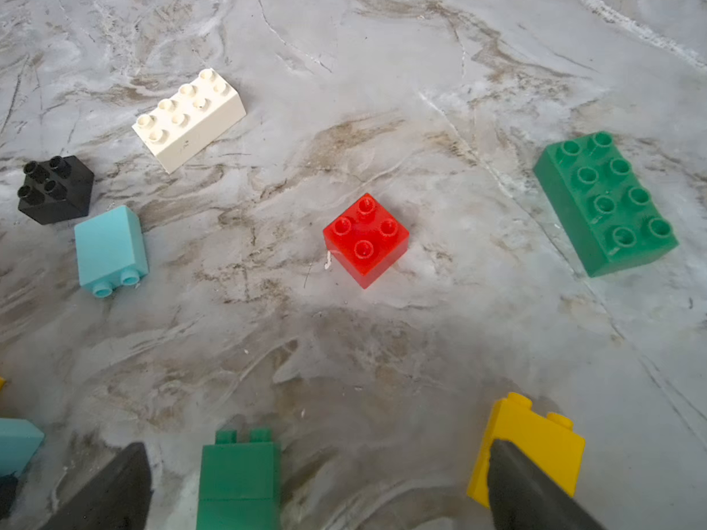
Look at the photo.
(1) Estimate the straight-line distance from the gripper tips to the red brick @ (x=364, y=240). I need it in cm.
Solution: 11.3 centimeters
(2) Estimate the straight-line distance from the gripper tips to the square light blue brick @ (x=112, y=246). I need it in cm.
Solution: 17.4 centimeters
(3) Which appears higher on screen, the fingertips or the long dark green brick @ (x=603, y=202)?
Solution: the long dark green brick @ (x=603, y=202)
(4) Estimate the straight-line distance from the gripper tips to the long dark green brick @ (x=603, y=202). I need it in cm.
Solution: 17.4 centimeters
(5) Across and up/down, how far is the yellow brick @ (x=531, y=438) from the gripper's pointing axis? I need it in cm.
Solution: right: 8.2 centimeters, down: 4.5 centimeters
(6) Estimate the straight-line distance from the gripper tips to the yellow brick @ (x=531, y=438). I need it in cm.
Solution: 10.3 centimeters
